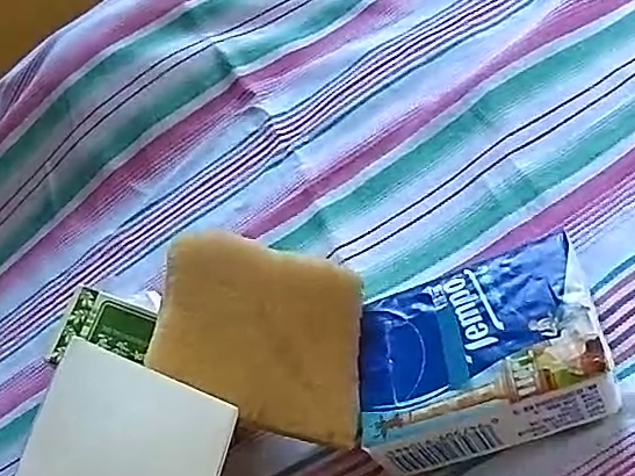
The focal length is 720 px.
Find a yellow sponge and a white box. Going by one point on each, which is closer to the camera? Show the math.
Yellow sponge: at (257, 324), depth ≈ 21.2 cm
White box: at (122, 461), depth ≈ 17.6 cm
Depths: 17.6 < 21.2
Closer: white box
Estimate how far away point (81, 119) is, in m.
0.391
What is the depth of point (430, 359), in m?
0.203
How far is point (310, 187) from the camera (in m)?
0.309
